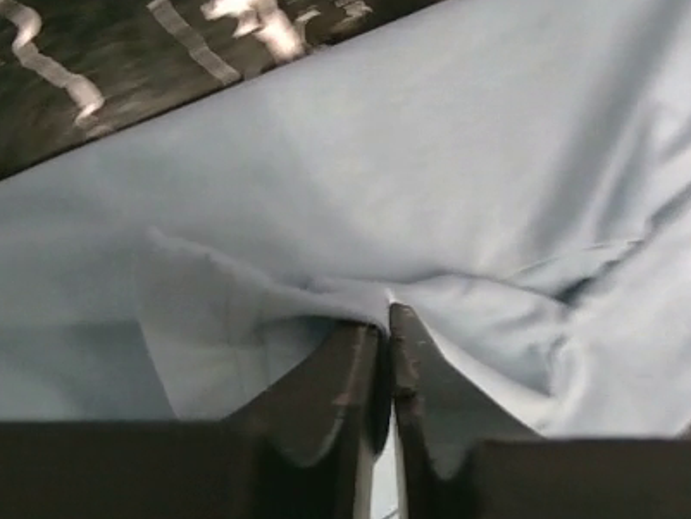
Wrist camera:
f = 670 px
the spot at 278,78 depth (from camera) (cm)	21.4
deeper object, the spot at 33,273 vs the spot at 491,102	spot at 491,102
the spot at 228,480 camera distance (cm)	4.4
